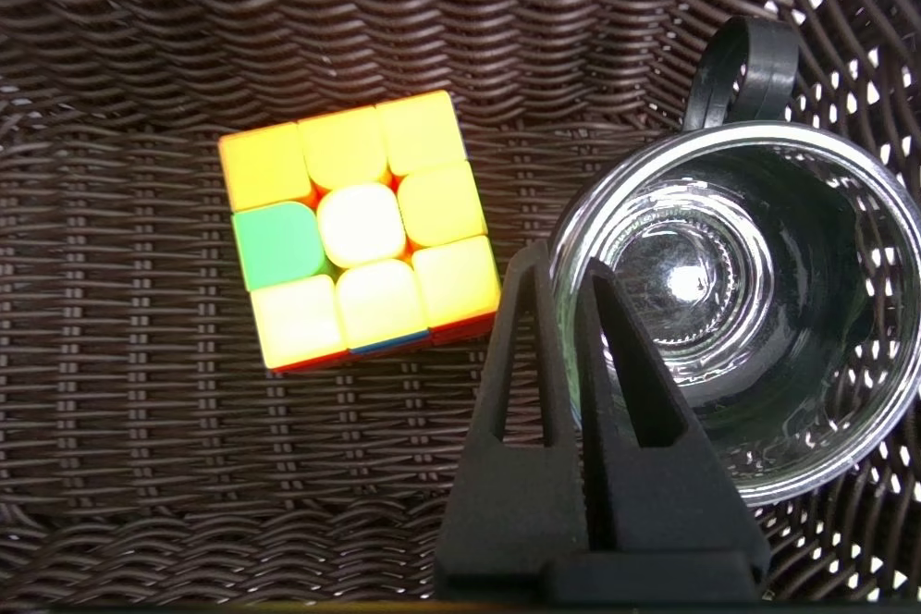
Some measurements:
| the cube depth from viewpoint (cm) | 13.7 |
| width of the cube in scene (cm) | 1.8 |
